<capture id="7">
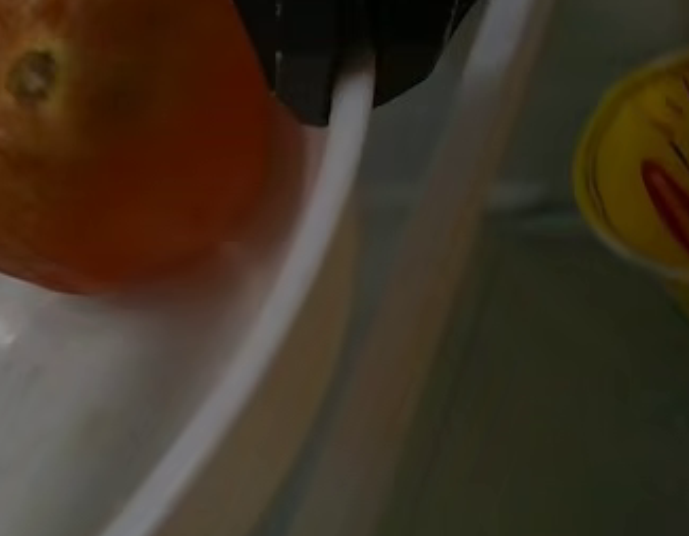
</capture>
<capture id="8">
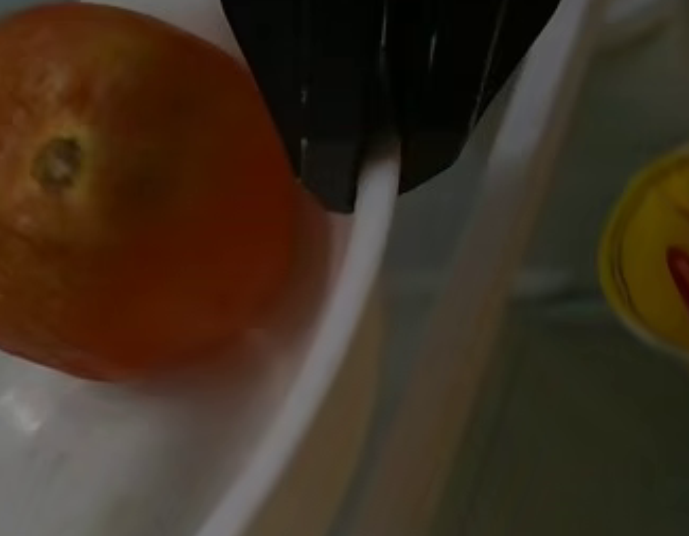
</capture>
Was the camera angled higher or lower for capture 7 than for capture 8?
Lower.
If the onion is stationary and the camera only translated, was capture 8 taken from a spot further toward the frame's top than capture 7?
Yes.
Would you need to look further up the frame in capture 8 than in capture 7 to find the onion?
No.
